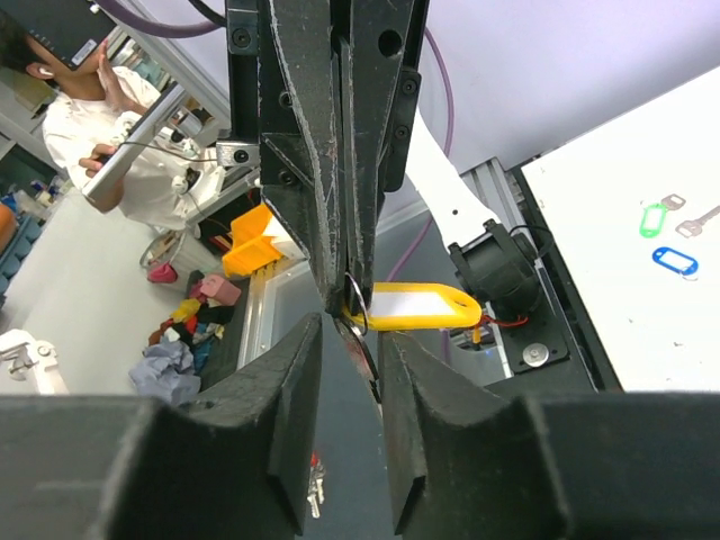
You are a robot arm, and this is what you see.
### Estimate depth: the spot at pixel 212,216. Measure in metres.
1.439 m

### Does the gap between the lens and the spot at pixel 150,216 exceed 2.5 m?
No

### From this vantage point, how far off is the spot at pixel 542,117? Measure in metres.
0.706 m

